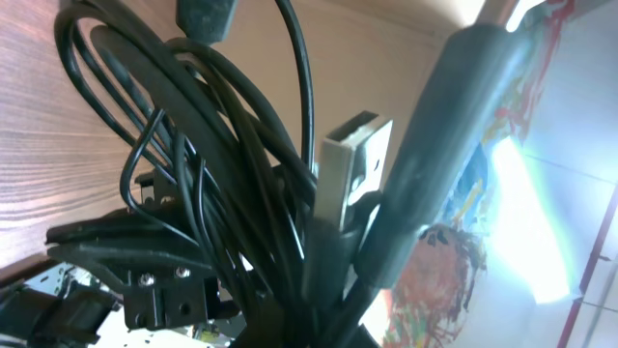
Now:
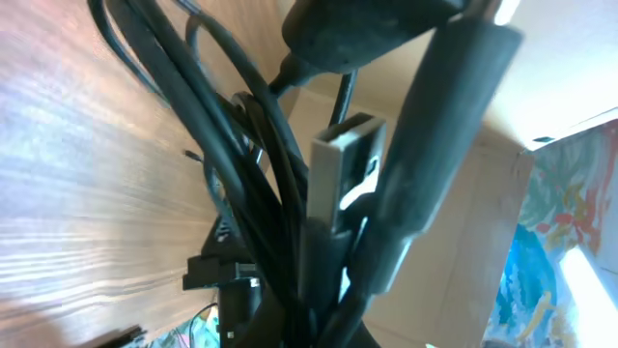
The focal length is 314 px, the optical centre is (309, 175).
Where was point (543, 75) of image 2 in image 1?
out of view
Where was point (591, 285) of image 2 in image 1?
[515, 170]
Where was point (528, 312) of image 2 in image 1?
[463, 198]
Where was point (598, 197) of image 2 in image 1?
[532, 90]
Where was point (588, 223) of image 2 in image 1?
[520, 116]
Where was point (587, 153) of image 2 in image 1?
[529, 46]
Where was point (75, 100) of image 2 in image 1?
out of view
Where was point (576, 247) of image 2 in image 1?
[508, 138]
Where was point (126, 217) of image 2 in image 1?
[1, 128]
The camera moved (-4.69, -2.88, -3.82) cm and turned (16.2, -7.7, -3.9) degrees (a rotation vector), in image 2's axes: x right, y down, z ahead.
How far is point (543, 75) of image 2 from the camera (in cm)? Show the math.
In image 1: out of view, so can't triangulate
Depth by eye ≈ 64.0 cm
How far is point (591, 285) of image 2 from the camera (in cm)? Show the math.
In image 1: (515, 170)
Lens distortion: small
With the camera's turn undone = (515, 170) rotated by (-16.2, 7.7, 3.9) degrees = (590, 284)
Shift in x = 590 - 591 = -1 px, too small to triangulate
Depth by eye ≈ 194.3 cm
